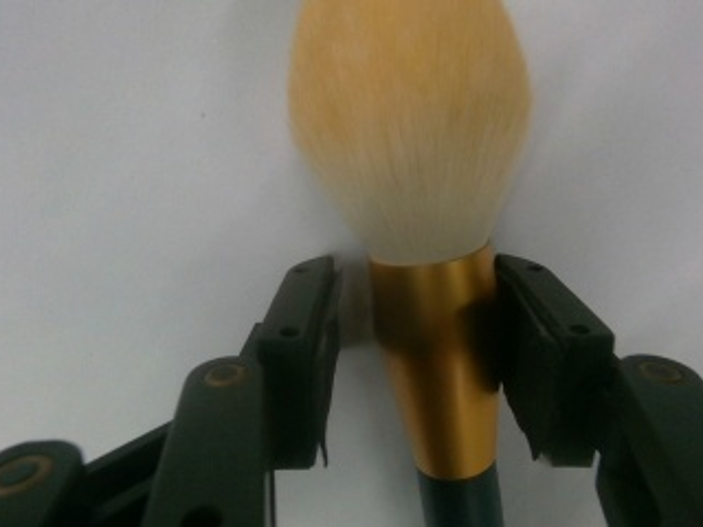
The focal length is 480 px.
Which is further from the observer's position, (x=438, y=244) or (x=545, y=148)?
(x=545, y=148)

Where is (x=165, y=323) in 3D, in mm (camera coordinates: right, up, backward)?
(-42, -14, -109)

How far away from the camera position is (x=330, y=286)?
8.5 centimetres

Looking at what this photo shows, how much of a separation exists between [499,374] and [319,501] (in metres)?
0.06

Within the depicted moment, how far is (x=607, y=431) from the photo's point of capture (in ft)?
0.21

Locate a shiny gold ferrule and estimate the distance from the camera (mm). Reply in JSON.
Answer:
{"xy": [440, 363], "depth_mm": 74}

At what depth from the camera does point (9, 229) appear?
0.350 ft

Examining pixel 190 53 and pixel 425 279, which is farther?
pixel 190 53

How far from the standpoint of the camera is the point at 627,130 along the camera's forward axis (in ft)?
0.33

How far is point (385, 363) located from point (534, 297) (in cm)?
2.6

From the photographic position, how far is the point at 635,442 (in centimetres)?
5.6

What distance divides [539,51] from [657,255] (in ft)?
0.17

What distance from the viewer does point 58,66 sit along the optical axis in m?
0.10

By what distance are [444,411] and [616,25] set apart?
0.09 metres

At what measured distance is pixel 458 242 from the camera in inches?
2.65

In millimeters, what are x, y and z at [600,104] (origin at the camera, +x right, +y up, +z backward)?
(53, 34, -100)

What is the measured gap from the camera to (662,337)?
0.351 feet
